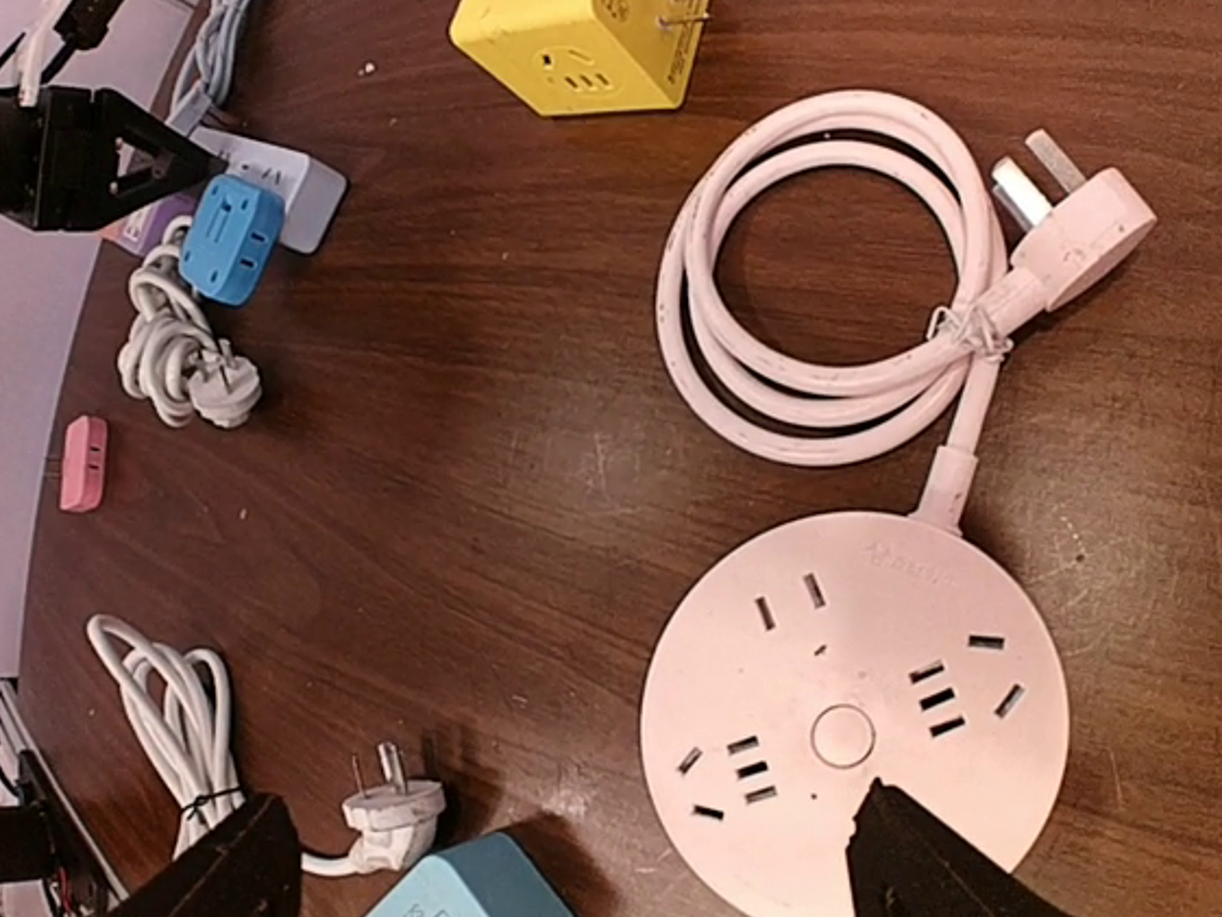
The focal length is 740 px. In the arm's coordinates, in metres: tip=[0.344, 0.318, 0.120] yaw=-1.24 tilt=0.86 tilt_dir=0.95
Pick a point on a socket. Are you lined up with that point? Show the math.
Socket: at (854, 650)
Going straight down, the gripper lands at: (766, 757)
Gap right in the picture ≈ 0.021 m
Gap up in the picture ≈ 0.024 m
Picture right, in the arm's axes = (cos(yaw), sin(yaw)) = (cos(-1.24), sin(-1.24)) = (0.325, -0.946)
Picture up, in the arm's axes = (-sin(yaw), cos(yaw)) = (0.946, 0.325)
Move = gap right × picture right + gap up × picture up = 0.021 × (0.325, -0.946) + 0.024 × (0.946, 0.325) = (0.030, -0.012) m
Goal = tip + move = (0.344, 0.318) + (0.030, -0.012) = (0.374, 0.306) m
Distance to move = √(0.030² + (-0.012)²) = 0.032 m
Lined up (within 0.02 m)? 0.032 ≥ 0.02, so no
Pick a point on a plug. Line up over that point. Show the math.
Plug: at (395, 813)
Going straight down, the gripper lands at: (766, 757)
Gap right in the picture ≈ -0.118 m
Gap up in the picture ≈ -0.027 m
Picture right, in the arm's axes = (cos(yaw), sin(yaw)) = (cos(-1.24), sin(-1.24)) = (0.325, -0.946)
Picture up, in the arm's axes = (-sin(yaw), cos(yaw)) = (0.946, 0.325)
Move = gap right × picture right + gap up × picture up = -0.118 × (0.325, -0.946) + (-0.027) × (0.946, 0.325) = (-0.064, 0.103) m
Goal = tip + move = (0.344, 0.318) + (-0.064, 0.103) = (0.280, 0.421) m
Distance to move = √((-0.064)² + 0.103²) = 0.121 m
Already lined up (within 0.02 m)? 0.121 ≥ 0.02, so no
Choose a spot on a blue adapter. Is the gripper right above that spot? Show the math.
Blue adapter: at (236, 225)
Going straight down, the gripper lands at: (766, 757)
Gap right in the picture ≈ -0.214 m
Gap up in the picture ≈ 0.207 m
Picture right, in the arm's axes = (cos(yaw), sin(yaw)) = (cos(-1.24), sin(-1.24)) = (0.325, -0.946)
Picture up, in the arm's axes = (-sin(yaw), cos(yaw)) = (0.946, 0.325)
Move = gap right × picture right + gap up × picture up = -0.214 × (0.325, -0.946) + 0.207 × (0.946, 0.325) = (0.126, 0.270) m
Goal = tip + move = (0.344, 0.318) + (0.126, 0.270) = (0.470, 0.588) m
Distance to move = √(0.126² + 0.270²) = 0.298 m
Lined up (within 0.02 m)? 0.298 ≥ 0.02, so no
